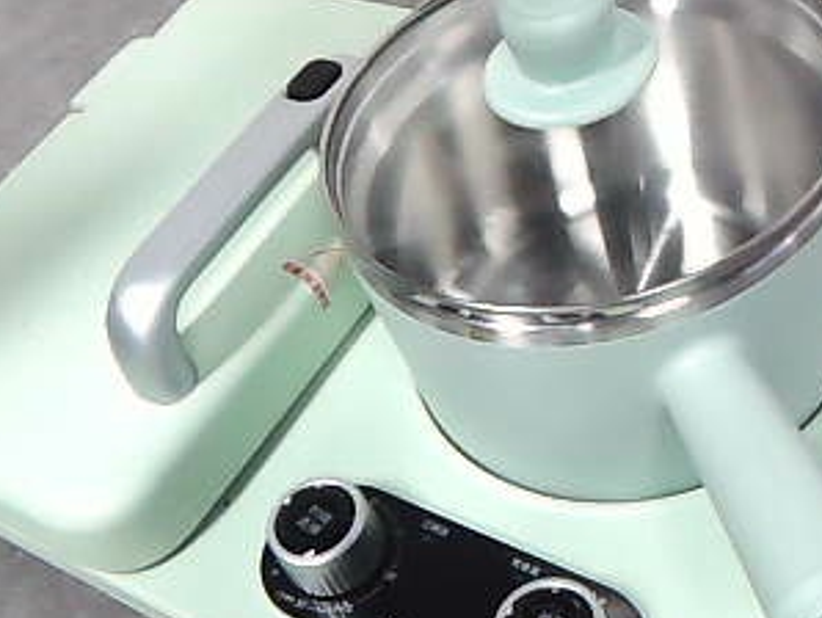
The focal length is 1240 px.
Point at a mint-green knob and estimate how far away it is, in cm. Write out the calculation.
Location: (569, 62)
Opposite edges: (503, 40), (652, 40)
Apparent span = 652 − 503 = 149 px
Physical span ≈ 4.1 cm
Distance = focal length × physical span / apparent span = 1240 × 4.1 / 149 = 34.1 cm
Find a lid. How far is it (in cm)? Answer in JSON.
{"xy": [608, 128], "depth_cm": 34.8}
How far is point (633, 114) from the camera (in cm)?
35.0
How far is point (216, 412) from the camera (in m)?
0.412
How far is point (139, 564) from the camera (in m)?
0.409
